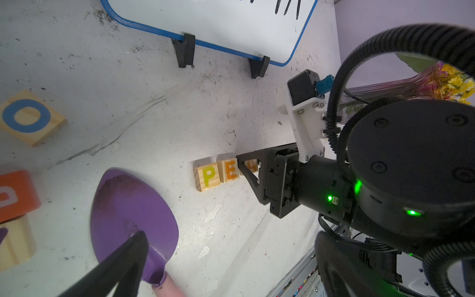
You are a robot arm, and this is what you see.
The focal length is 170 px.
### If a tape measure were stretched from the smooth purple trowel blade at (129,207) to the block at (206,173), which way would it unroll in the image, right or left?
Right.

### Suppose the smooth purple trowel blade got nudged directly toward the block at (206,173). Would it move to the right or left in the image?
Right.

